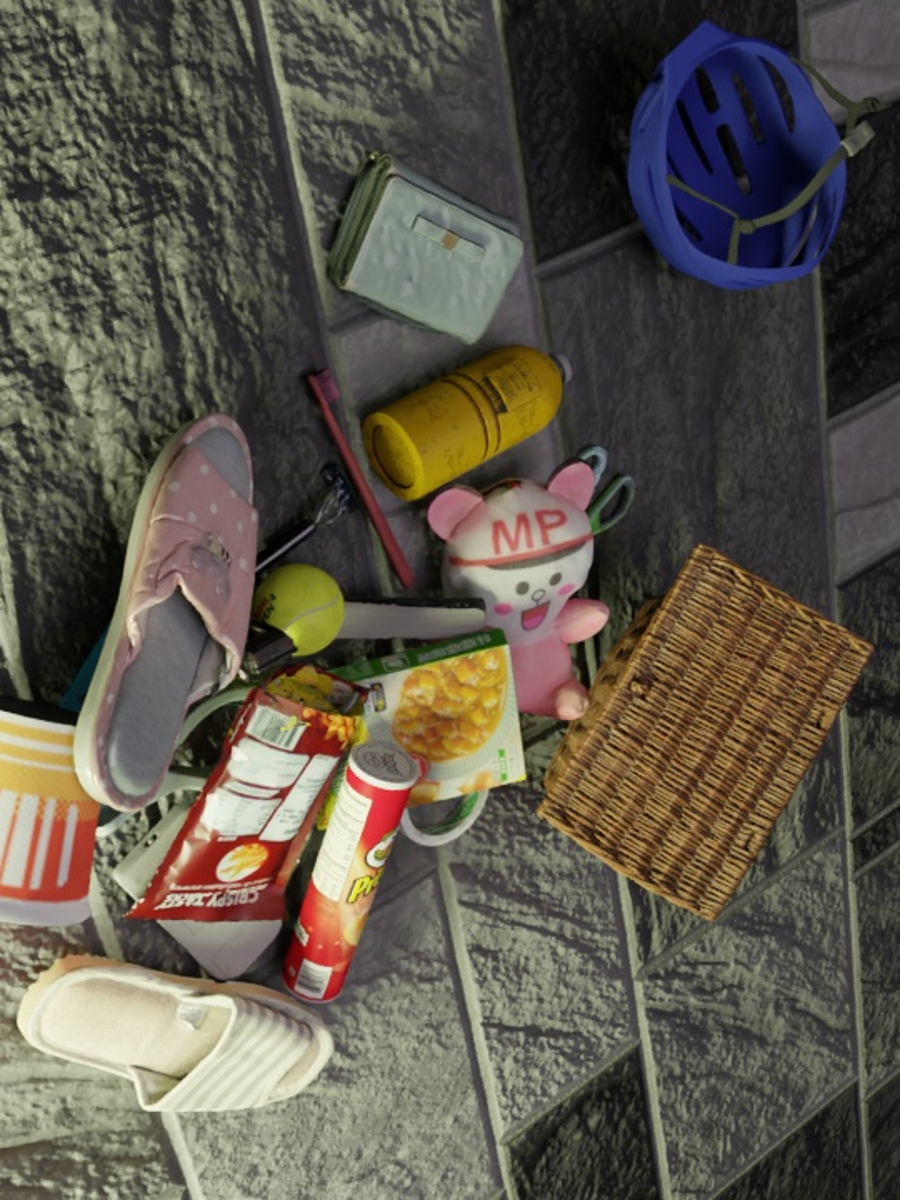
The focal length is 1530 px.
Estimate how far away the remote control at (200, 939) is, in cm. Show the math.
Edge pixels: (142, 839), (261, 958)
Real size across the line of sight ≈ 12.5 cm
Apparent size = sqrt((261 - 142)^2 + (958 - 839)^2) = 168 px
Depth = focal length * real size / apparent size = 1530 * 12.5 / 168 = 113.8 cm
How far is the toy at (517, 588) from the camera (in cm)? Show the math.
Edge pixels: (568, 461), (568, 721)
Real size across the line of sight ≈ 20.1 cm
Apparent size = 721 - 461 = 260 px
Depth = focal length * real size / apparent size = 1530 * 20.1 / 260 = 118.3 cm
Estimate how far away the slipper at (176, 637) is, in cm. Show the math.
Edge pixels: (232, 418), (123, 811)
Real size across the line of sight ≈ 26.2 cm
Apparent size = sqrt((232 - 123)^2 + (811 - 418)^2) = 408 px
Depth = focal length * real size / apparent size = 1530 * 26.2 / 408 = 98.2 cm
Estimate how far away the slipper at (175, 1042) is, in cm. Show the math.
Edge pixels: (16, 1015), (322, 1068)
Real size across the line of sight ≈ 23.2 cm
Apparent size = sqrt((322 - 16)^2 + (1068 - 1015)^2) = 311 px
Depth = focal length * real size / apparent size = 1530 * 23.2 / 311 = 114.1 cm
